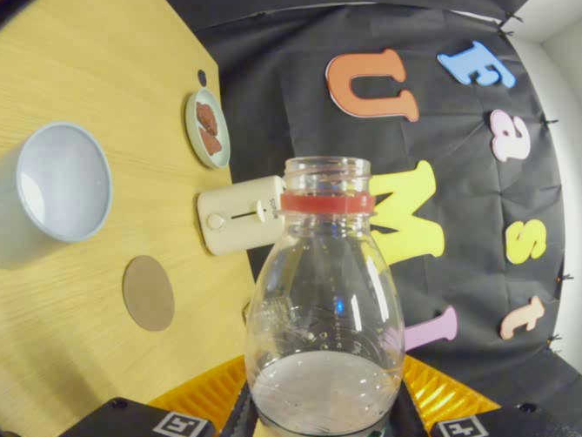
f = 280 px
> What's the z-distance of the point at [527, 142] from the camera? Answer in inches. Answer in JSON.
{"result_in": 34.6}
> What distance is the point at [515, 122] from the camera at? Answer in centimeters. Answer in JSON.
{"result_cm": 87.0}
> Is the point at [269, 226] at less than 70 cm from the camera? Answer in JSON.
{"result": true}
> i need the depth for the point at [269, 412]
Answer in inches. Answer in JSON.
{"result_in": 3.0}
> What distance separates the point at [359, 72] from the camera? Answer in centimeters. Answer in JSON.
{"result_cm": 82.5}
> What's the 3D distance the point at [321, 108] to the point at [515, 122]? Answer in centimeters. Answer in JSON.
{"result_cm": 85.1}
